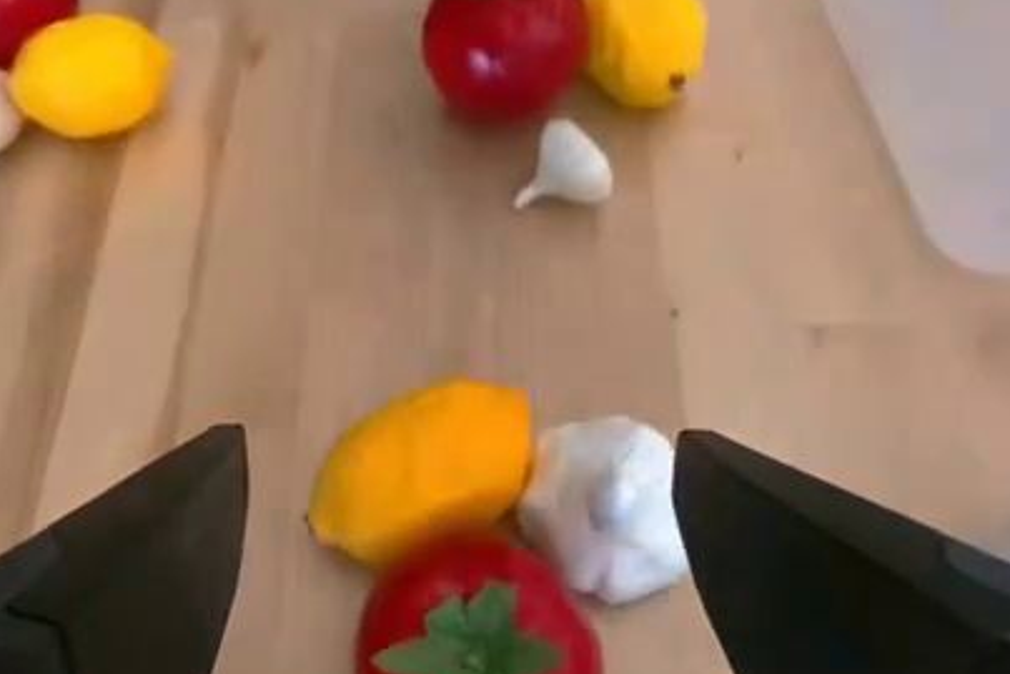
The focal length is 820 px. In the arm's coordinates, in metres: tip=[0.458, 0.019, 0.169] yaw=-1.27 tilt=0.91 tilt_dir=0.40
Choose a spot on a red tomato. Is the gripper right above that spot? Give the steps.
Red tomato: at (477, 650)
Going straight down, the gripper lands at: (493, 627)
Gap right in the image ≈ -0.005 m
Gap up in the image ≈ -0.005 m
Image right, in the arm's axes = (cos(yaw), sin(yaw)) = (cos(-1.27), sin(-1.27)) = (0.296, -0.955)
Image up, in the arm's axes = (-sin(yaw), cos(yaw)) = (0.955, 0.296)
Move = gap right × image right + gap up × image up = -0.005 × (0.296, -0.955) + (-0.005) × (0.955, 0.296) = (-0.006, 0.003) m
Target = tip + move = (0.458, 0.019) + (-0.006, 0.003) = (0.452, 0.022) m
Distance to move = √((-0.006)² + 0.003²) = 0.007 m
Lined up (within 0.02 m)? 0.007 < 0.02, so yes
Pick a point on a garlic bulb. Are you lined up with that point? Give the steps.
Garlic bulb: at (612, 502)
Going straight down, the gripper lands at: (493, 627)
Gap right in the image ≈ 0.035 m
Gap up in the image ≈ 0.036 m
Image right, in the arm's axes = (cos(yaw), sin(yaw)) = (cos(-1.27), sin(-1.27)) = (0.296, -0.955)
Image up, in the arm's axes = (-sin(yaw), cos(yaw)) = (0.955, 0.296)
Move = gap right × image right + gap up × image up = 0.035 × (0.296, -0.955) + 0.036 × (0.955, 0.296) = (0.045, -0.023) m
Target = tip + move = (0.458, 0.019) + (0.045, -0.023) = (0.503, -0.004) m
Distance to move = √(0.045² + (-0.023)²) = 0.051 m
Lined up (within 0.02 m)? 0.051 ≥ 0.02, so no
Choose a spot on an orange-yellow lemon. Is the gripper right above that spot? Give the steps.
Orange-yellow lemon: at (419, 464)
Going straight down, the gripper lands at: (493, 627)
Gap right in the image ≈ -0.019 m
Gap up in the image ≈ 0.049 m
Image right, in the arm's axes = (cos(yaw), sin(yaw)) = (cos(-1.27), sin(-1.27)) = (0.296, -0.955)
Image up, in the arm's axes = (-sin(yaw), cos(yaw)) = (0.955, 0.296)
Move = gap right × image right + gap up × image up = -0.019 × (0.296, -0.955) + 0.049 × (0.955, 0.296) = (0.041, 0.033) m
Target = tip + move = (0.458, 0.019) + (0.041, 0.033) = (0.499, 0.052) m
Distance to move = √(0.041² + 0.033²) = 0.053 m
Lined up (within 0.02 m)? 0.053 ≥ 0.02, so no
